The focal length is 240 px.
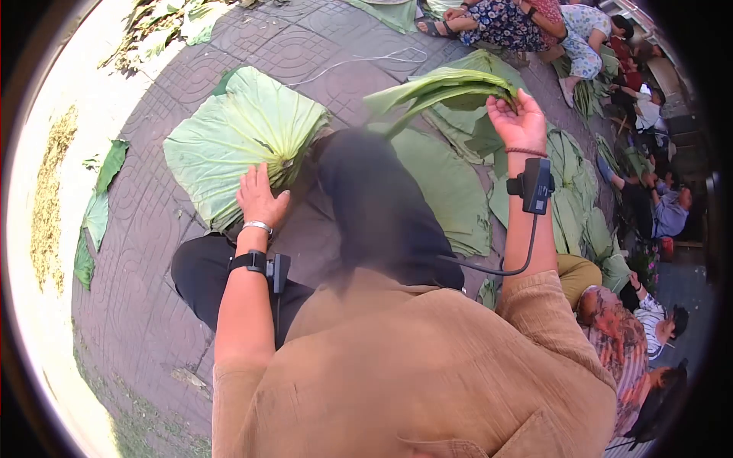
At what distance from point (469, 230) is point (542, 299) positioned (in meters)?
0.624

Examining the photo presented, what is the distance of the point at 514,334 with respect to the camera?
0.564 ft

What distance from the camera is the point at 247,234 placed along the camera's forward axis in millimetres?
356

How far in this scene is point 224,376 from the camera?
0.662 feet

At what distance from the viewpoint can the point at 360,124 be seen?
2.547 ft

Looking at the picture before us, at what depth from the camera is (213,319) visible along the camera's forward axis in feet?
0.994

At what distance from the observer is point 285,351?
256mm

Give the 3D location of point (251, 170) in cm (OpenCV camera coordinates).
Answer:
(-23.0, -12.2, 43.2)

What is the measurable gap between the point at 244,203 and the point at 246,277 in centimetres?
16.0

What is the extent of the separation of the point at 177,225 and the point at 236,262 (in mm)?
603

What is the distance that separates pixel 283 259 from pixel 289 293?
0.065m

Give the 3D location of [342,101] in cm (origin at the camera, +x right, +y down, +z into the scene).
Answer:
(-7.9, -48.2, 78.1)

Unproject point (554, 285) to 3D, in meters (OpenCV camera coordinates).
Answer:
(0.255, 0.074, 0.231)

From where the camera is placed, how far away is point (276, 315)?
348 millimetres

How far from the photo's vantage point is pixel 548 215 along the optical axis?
263mm

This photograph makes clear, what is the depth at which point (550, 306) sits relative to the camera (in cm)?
19.9

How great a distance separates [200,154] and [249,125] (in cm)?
14.1

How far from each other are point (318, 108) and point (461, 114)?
1.970 ft
